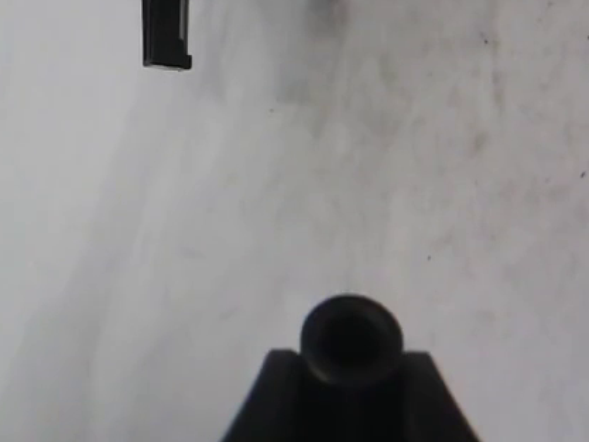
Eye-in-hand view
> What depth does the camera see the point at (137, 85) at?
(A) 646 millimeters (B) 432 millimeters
(B)
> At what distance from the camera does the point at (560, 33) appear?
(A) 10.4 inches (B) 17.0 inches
(A)
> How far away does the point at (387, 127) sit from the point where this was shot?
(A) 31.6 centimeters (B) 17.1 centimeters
(A)
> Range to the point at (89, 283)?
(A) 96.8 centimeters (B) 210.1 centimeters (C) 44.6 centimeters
(C)
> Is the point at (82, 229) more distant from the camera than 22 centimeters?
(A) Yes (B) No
(A)
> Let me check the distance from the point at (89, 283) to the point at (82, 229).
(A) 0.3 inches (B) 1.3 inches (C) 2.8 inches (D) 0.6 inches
(B)
